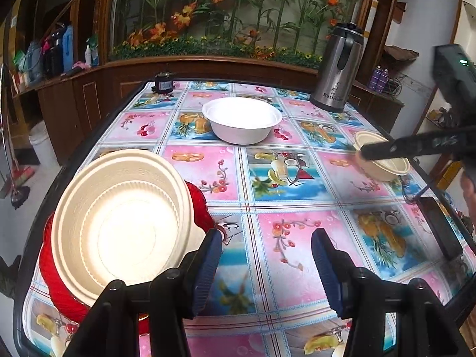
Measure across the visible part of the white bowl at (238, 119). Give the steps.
True span ~ 12.7 cm
Opposite edges: (209, 120), (280, 120)
Apparent span = 280 - 209 = 71 px
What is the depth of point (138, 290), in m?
0.065
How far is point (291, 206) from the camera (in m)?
0.288
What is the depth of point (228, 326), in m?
0.151
